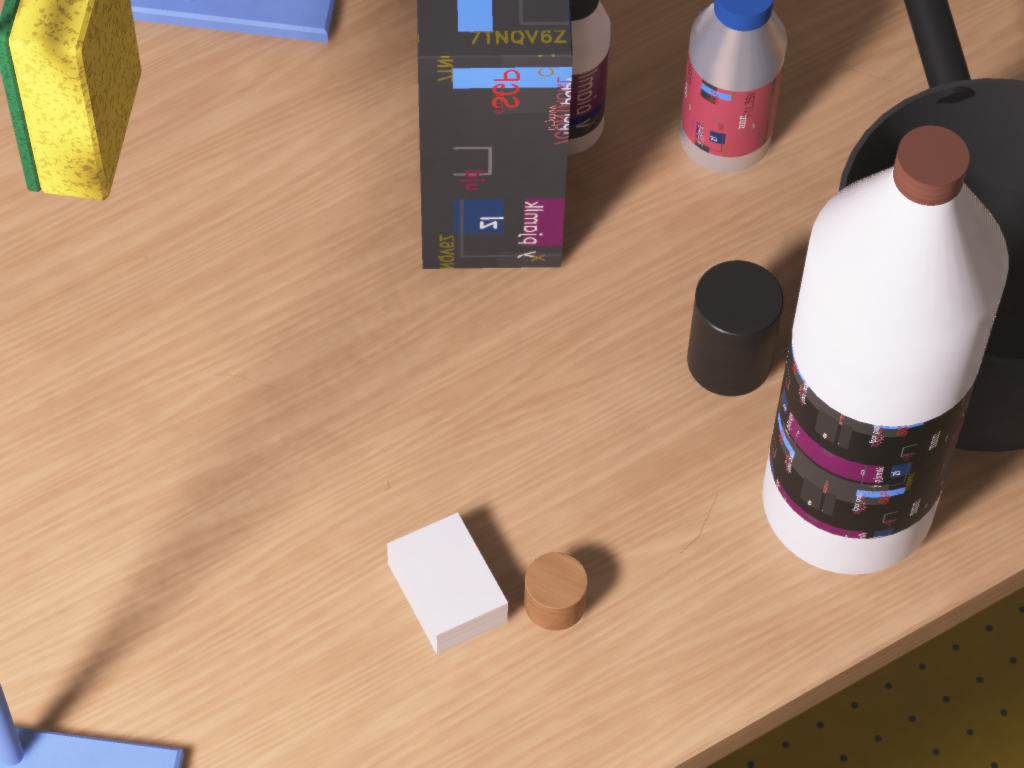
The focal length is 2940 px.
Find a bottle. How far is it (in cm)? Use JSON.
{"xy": [883, 358], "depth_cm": 129.4}
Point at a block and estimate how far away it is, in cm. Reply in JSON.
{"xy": [447, 583], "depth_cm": 144.9}
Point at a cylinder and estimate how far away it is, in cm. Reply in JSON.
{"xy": [555, 591], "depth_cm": 144.4}
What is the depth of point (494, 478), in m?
1.503
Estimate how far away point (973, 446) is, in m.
1.511
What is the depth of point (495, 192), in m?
1.501
